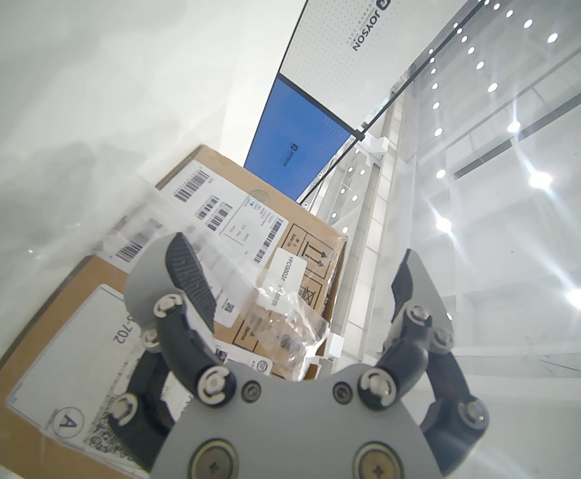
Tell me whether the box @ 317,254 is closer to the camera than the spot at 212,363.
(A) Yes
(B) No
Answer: (B)
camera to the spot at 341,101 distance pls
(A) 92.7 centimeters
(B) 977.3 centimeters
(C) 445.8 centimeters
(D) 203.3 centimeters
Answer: (D)
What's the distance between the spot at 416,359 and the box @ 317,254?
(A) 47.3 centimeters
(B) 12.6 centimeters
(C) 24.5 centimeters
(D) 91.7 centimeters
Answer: (B)
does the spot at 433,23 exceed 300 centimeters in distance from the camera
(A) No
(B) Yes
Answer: (A)
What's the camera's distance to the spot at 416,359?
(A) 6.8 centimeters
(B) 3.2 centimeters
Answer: (A)
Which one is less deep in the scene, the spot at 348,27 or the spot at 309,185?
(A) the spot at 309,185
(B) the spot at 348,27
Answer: (B)
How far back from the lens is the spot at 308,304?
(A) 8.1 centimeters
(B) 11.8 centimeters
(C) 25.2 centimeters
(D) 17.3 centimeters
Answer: (D)
